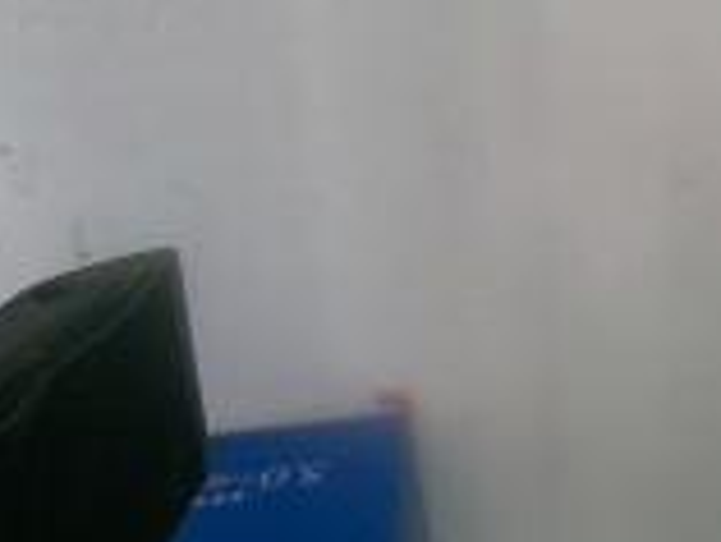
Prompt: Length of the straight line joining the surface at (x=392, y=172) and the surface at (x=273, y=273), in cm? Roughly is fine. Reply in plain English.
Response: Roughly 4 centimetres in a straight line.

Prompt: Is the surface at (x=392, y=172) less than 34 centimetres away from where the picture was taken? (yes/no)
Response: Yes

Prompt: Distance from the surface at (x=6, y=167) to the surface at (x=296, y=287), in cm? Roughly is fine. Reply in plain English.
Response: Looks like 8 centimetres.

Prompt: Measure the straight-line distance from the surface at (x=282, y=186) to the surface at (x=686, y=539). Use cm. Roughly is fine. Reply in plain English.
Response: 16 centimetres or so.

